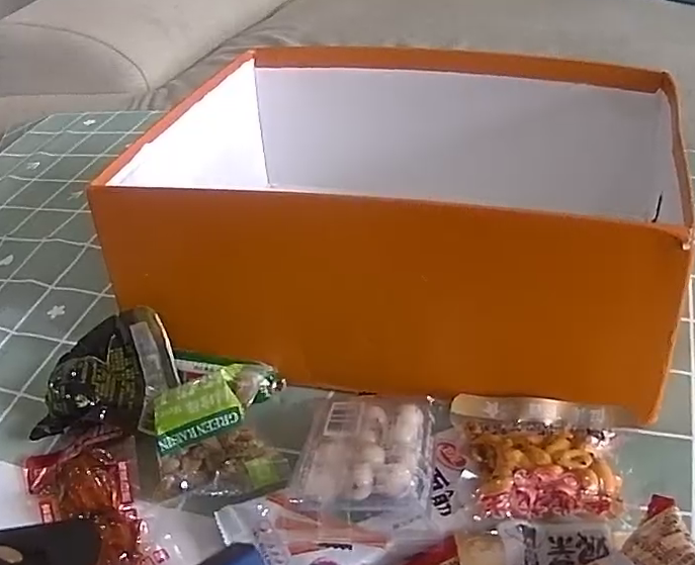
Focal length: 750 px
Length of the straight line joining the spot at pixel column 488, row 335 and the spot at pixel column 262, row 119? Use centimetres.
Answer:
29.1 cm
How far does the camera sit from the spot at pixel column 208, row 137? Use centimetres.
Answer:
49.2 cm
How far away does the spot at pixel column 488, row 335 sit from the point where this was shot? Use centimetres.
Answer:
34.8 cm
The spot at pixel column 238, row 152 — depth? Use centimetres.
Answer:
54.0 cm
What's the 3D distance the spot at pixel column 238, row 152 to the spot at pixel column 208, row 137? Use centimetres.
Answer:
5.0 cm
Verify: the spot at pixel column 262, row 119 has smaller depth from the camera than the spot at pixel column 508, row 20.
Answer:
yes
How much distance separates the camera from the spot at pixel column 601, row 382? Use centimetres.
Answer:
34.4 cm
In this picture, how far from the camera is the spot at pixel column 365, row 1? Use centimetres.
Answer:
100.6 cm
